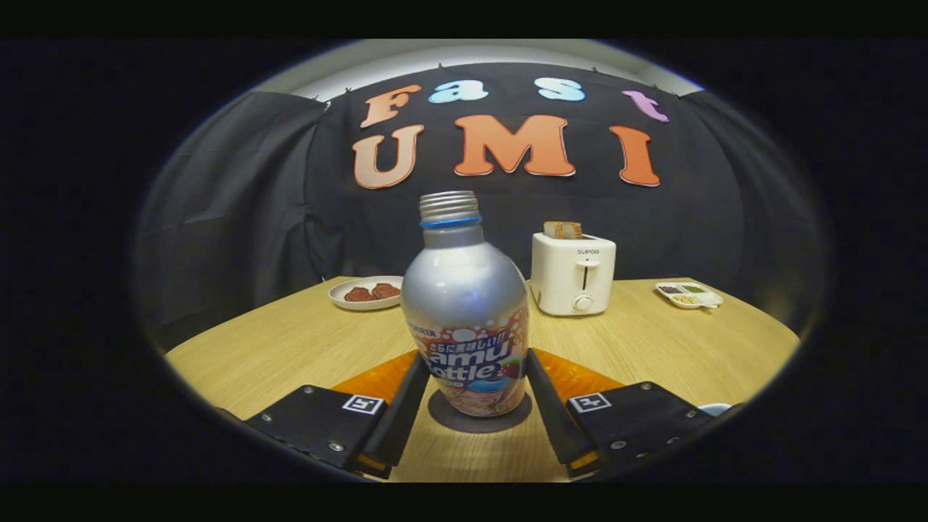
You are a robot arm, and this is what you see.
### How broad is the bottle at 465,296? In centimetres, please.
approx. 6.1 centimetres

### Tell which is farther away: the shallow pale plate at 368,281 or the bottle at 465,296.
the shallow pale plate

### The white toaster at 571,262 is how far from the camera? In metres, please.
approx. 0.395 metres

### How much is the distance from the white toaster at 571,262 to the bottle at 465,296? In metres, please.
approx. 0.348 metres

